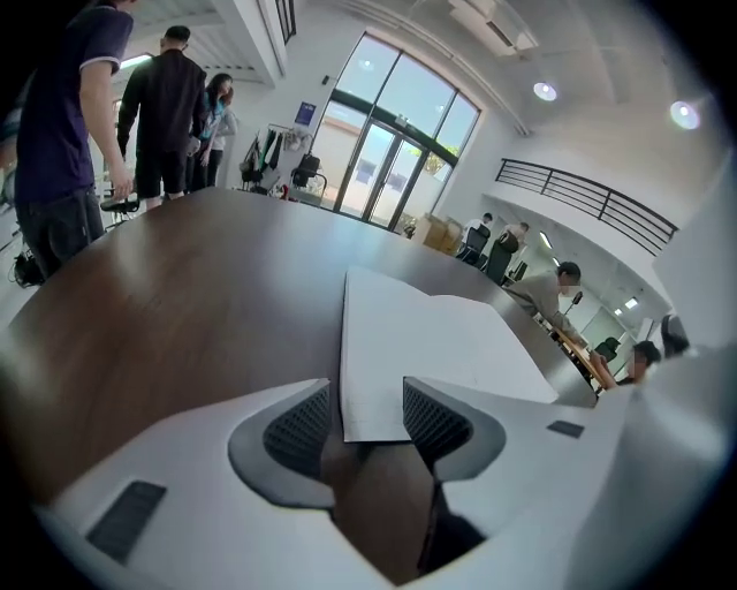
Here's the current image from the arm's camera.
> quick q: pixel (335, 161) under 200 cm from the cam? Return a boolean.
False
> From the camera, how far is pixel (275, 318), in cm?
15.9 cm.
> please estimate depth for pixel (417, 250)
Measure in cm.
57.7 cm.
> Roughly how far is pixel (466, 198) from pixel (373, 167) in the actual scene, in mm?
2816 mm.
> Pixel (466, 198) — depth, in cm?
423.6 cm.
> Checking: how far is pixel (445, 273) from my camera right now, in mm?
486 mm.
